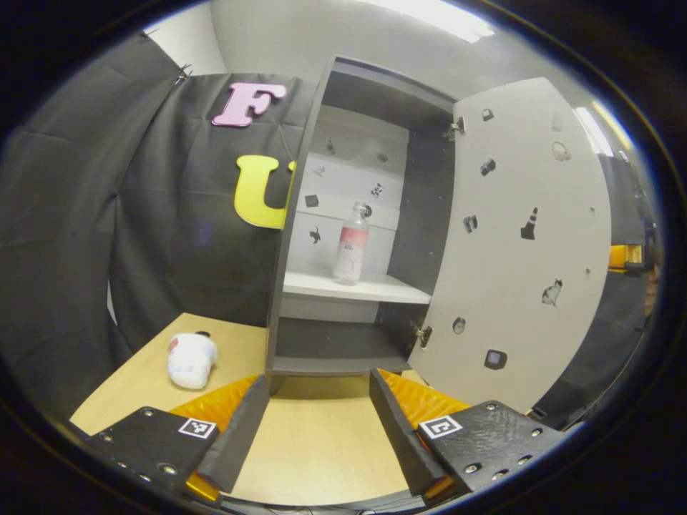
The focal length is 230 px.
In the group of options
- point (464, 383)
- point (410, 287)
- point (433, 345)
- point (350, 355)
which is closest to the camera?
point (464, 383)

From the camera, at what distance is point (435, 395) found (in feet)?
0.33

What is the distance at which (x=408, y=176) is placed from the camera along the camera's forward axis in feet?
2.37

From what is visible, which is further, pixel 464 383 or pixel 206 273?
pixel 206 273

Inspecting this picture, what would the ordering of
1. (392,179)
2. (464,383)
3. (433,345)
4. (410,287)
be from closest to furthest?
1. (464,383)
2. (433,345)
3. (410,287)
4. (392,179)

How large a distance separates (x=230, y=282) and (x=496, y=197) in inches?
35.40

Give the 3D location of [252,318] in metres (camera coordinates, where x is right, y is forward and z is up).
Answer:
(-0.367, 0.853, -0.287)

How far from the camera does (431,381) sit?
430mm

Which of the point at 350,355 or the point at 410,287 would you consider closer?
the point at 350,355

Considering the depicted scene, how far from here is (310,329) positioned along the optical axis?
0.64 m

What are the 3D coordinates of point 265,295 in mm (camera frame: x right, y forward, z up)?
(-307, 851, -169)

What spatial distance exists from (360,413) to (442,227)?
22.20 inches

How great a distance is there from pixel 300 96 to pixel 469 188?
0.91 metres

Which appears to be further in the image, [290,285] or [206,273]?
[206,273]

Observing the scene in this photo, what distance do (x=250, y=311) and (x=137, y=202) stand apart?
72.0 cm

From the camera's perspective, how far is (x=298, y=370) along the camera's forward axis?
1.395 ft

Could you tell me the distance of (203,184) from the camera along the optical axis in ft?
2.38

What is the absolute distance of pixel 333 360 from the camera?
490 mm

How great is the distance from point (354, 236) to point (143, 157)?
966 millimetres

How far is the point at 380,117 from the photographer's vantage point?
678 millimetres

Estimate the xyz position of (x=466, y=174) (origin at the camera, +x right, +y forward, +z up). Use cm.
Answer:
(29.5, 44.8, 21.8)

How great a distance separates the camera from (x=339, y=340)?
1.969ft

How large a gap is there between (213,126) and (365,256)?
88.9cm
